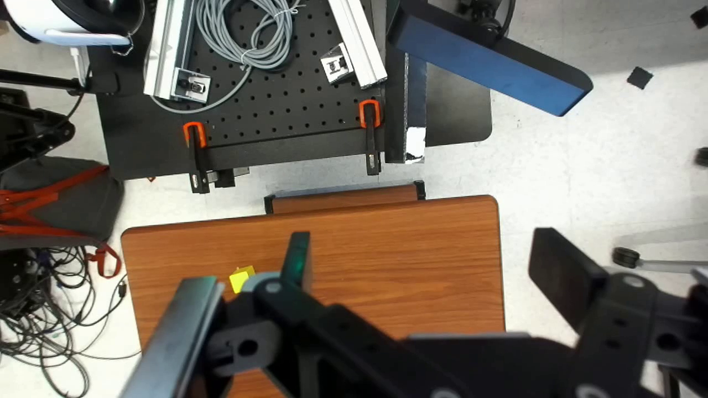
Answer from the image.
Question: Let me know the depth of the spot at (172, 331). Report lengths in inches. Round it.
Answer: Around 4 inches.

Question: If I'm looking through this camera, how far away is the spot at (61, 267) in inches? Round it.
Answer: Around 60 inches.

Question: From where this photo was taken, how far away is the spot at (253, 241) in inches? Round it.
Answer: Around 25 inches.

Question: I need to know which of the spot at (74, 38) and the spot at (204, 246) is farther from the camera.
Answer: The spot at (204, 246).

